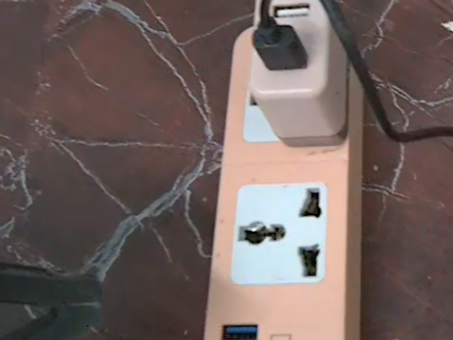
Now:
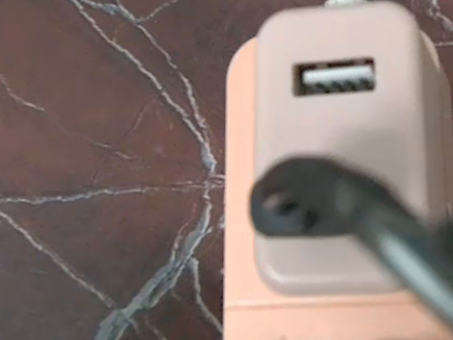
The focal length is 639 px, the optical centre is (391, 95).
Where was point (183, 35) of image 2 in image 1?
[206, 57]
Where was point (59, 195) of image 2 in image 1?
[106, 142]
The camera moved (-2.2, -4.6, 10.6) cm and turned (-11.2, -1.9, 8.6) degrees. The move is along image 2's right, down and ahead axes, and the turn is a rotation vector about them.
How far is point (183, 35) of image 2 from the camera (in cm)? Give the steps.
Same point in image 1: (206, 57)
Lens distortion: small, but non-square pixels can throw off triangulation
Depth by eye ~ 18.6 cm
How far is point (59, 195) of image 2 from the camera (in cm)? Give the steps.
Same point in image 1: (106, 142)
Lens distortion: small, but non-square pixels can throw off triangulation
Depth by eye ~ 18.4 cm
